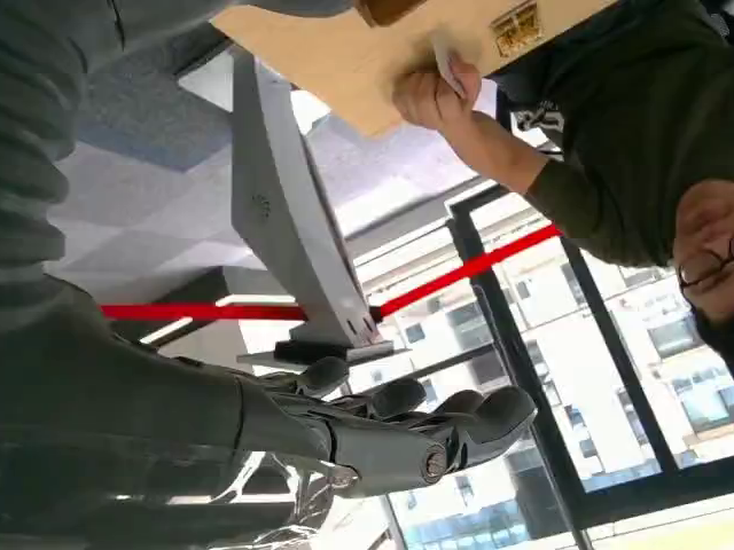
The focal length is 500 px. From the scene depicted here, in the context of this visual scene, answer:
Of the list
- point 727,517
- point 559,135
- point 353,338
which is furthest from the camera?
point 727,517

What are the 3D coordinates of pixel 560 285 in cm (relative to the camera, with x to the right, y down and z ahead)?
(126.0, 7.1, 315.3)

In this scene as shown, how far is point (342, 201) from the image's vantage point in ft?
9.188

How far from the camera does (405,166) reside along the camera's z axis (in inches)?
104.50

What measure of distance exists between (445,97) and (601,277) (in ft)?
9.260

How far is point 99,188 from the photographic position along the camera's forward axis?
1.967 metres

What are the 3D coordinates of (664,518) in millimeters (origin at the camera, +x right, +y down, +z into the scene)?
(1698, 1393, 2689)

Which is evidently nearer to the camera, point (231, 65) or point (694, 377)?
point (231, 65)

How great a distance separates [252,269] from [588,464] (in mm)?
2502

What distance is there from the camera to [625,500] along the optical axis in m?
2.773

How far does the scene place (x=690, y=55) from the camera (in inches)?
30.73

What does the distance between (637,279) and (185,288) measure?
289.6 centimetres

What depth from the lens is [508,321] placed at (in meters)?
3.239

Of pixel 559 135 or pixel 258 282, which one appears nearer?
pixel 559 135

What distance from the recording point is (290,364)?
4.140ft

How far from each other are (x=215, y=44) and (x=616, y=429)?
115.16 inches

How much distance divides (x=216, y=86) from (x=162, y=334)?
2227 mm

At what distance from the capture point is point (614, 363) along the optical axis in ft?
9.716

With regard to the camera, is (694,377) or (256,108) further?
(694,377)

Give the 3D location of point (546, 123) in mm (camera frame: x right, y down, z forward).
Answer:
(356, -301, 961)

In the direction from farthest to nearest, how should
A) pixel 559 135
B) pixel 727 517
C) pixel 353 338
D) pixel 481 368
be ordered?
1. pixel 481 368
2. pixel 727 517
3. pixel 353 338
4. pixel 559 135

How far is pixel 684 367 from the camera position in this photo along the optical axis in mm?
2804

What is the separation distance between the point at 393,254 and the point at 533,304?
3.374ft
